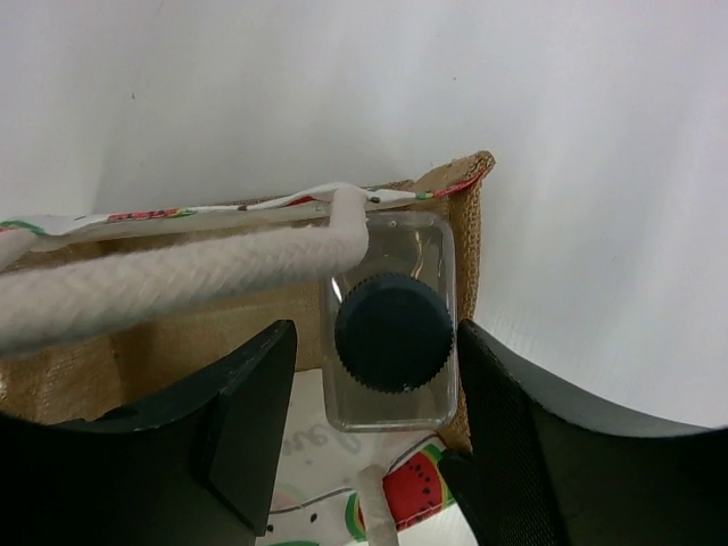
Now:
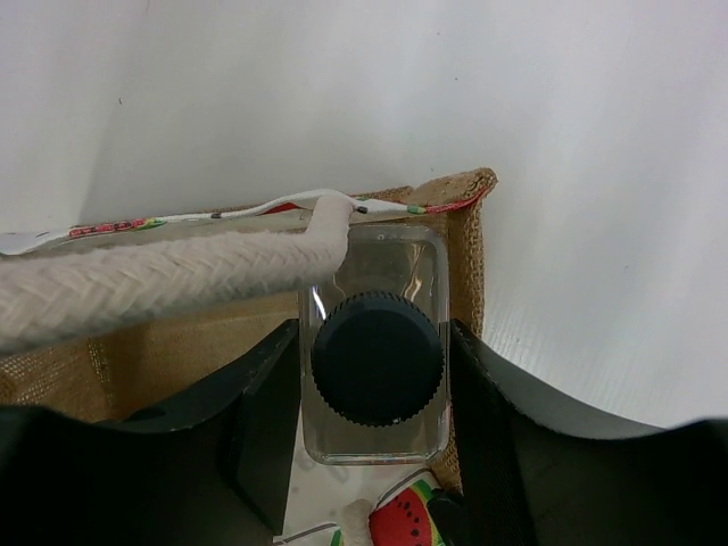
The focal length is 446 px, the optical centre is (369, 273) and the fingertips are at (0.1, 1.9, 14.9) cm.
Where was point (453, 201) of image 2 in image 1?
[455, 183]
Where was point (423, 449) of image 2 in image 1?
[433, 416]
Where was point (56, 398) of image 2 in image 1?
[78, 376]
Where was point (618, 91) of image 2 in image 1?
[606, 94]
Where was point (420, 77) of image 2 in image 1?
[418, 77]
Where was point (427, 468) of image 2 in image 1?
[435, 433]
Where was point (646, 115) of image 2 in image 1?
[634, 117]
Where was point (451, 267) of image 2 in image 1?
[456, 249]
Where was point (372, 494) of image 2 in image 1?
[384, 459]
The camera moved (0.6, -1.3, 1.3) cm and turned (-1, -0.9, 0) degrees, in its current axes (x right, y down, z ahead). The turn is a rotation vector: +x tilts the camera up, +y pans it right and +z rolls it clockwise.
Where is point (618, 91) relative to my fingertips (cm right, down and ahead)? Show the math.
Same point in image 1: (606, 94)
Lens distortion: small
Corrected for the turn = (606, 94) rotated by (1, 0.9, 0) degrees = (617, 83)
Shift in y = 83 - 91 = -8 px, too small to triangulate
Depth by eye ≈ 29.3 cm
Right of the camera ≈ 16.6 cm
Down from the camera ≈ -12.1 cm
Offset = (right, down, depth) - fingertips = (16.6, -12.1, 29.3) - (0.1, 1.9, 14.9) = (16.5, -14.0, 14.4) cm
Would closing now pinch that exact spot? no
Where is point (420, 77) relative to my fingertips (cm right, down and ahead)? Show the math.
Same point in image 1: (418, 77)
Lens distortion: small, but the parallax is too slight for a reliable depth
Depth by eye ≈ 28.7 cm
Right of the camera = (x - centre x) · depth / focal length = (420 - 369) · 28.7 / 446 = 3.3 cm
Down from the camera = (y - centre y) · depth / focal length = (77 - 273) · 28.7 / 446 = -12.6 cm
Offset = (right, down, depth) - fingertips = (3.3, -12.6, 28.7) - (0.1, 1.9, 14.9) = (3.2, -14.5, 13.8) cm
Would closing now pinch that exact spot? no
